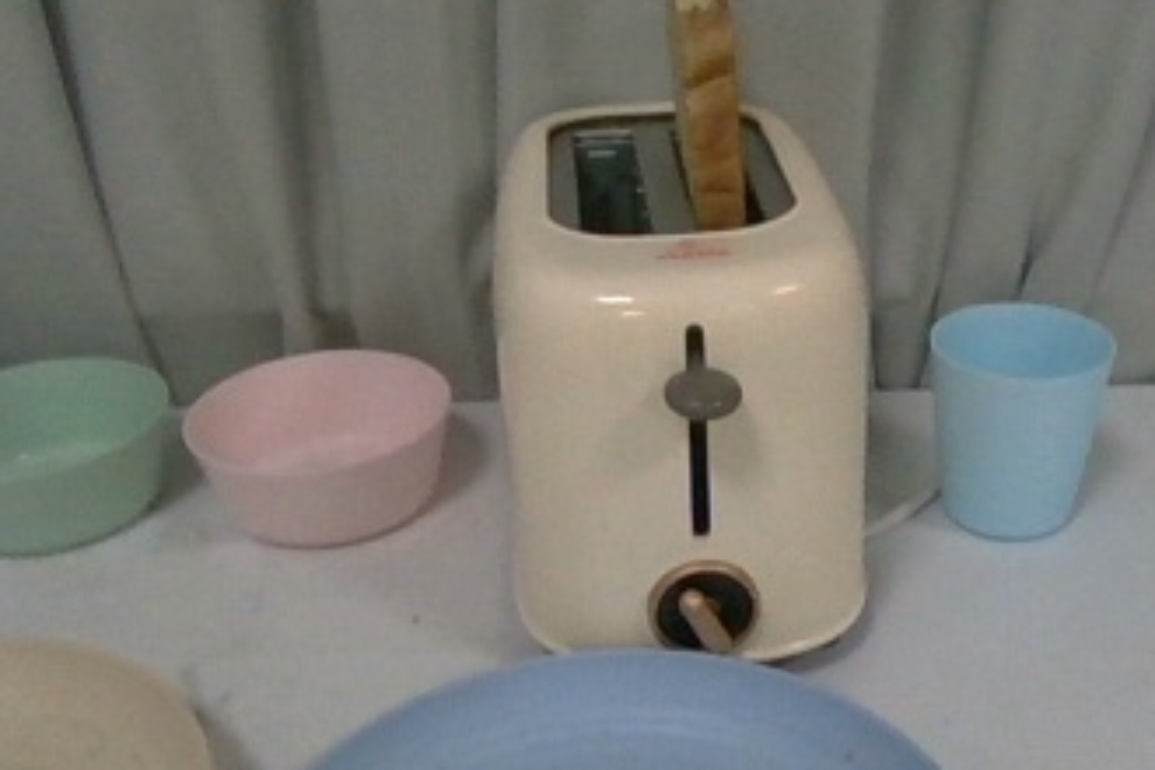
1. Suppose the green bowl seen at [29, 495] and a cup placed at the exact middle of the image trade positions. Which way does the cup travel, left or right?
left
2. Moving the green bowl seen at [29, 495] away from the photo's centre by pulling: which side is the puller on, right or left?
left
